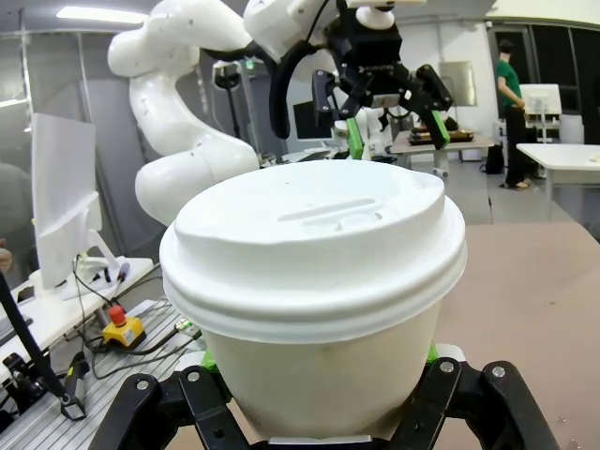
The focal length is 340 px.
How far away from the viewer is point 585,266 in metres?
0.430

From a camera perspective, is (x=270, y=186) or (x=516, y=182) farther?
(x=516, y=182)

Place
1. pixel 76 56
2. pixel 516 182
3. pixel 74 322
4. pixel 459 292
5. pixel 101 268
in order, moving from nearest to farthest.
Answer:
pixel 459 292 < pixel 74 322 < pixel 101 268 < pixel 76 56 < pixel 516 182

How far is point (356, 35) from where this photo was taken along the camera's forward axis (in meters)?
0.307

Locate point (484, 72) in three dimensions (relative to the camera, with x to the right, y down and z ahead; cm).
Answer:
(321.7, -278.8, 489.8)

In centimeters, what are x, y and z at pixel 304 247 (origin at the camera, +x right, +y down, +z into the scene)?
(0.1, 0.3, 6.4)

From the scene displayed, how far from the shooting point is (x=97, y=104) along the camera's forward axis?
9.573 ft

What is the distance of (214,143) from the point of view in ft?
2.052

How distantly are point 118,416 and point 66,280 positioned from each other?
1.075m

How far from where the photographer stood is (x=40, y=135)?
1.684 ft

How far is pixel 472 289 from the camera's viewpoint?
468mm

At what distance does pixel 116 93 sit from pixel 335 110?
147.69 inches

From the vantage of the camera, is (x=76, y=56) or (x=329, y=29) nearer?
(x=329, y=29)

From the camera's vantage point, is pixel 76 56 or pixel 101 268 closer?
pixel 101 268

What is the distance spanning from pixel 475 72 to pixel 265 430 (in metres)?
6.422

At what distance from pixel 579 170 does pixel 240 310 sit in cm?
153.4

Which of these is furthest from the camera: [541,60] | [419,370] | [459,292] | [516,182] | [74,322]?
[541,60]

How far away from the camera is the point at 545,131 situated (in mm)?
3644

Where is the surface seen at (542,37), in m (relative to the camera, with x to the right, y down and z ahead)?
(4.183, -3.354, 4.093)

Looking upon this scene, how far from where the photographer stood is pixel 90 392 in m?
0.578

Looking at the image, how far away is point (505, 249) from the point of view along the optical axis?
1.827ft

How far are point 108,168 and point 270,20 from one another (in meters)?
3.432

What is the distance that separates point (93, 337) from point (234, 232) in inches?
36.16
